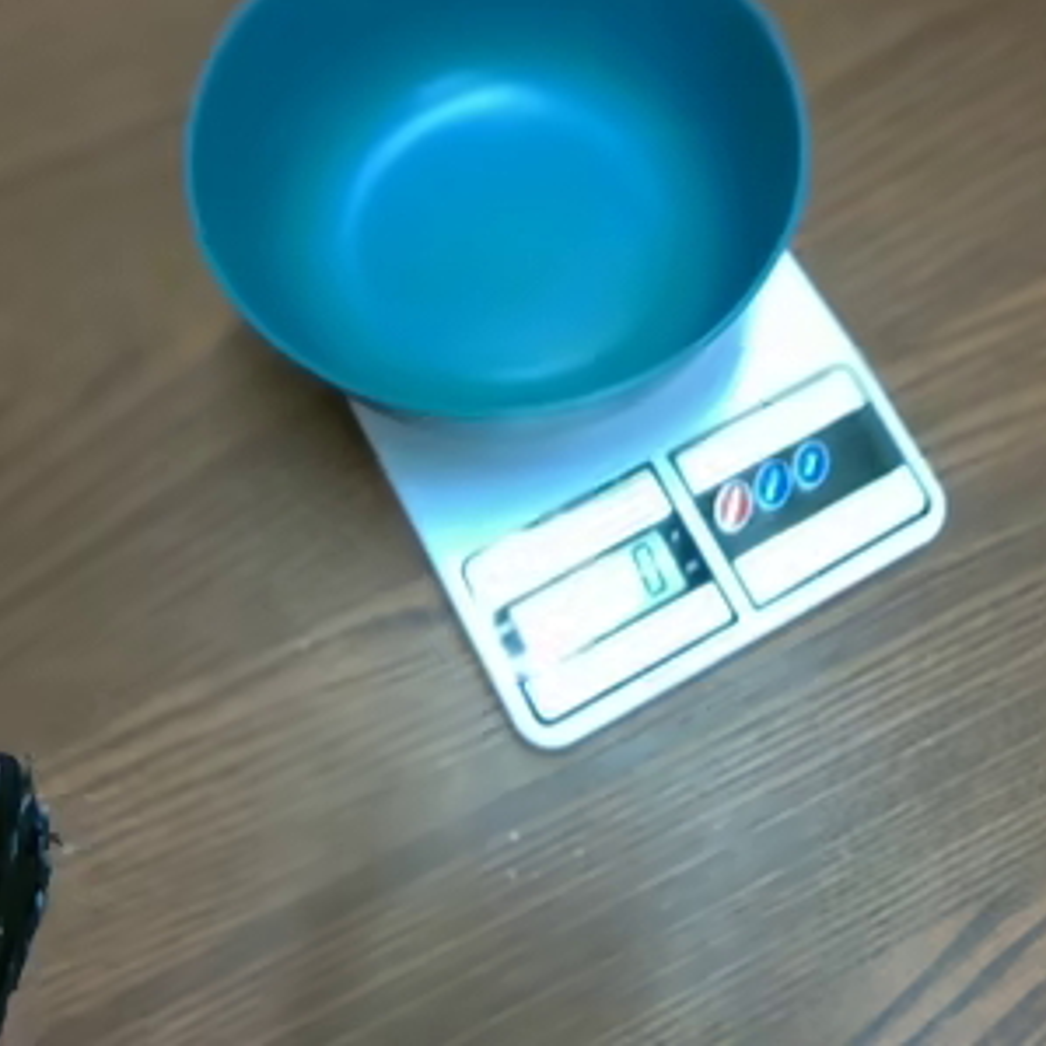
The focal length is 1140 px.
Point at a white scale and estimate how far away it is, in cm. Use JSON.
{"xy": [645, 526], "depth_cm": 35.1}
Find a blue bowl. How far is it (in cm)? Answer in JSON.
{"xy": [498, 152], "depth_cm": 37.6}
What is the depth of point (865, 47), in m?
0.445
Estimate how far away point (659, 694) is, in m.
0.341
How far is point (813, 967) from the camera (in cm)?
32.4
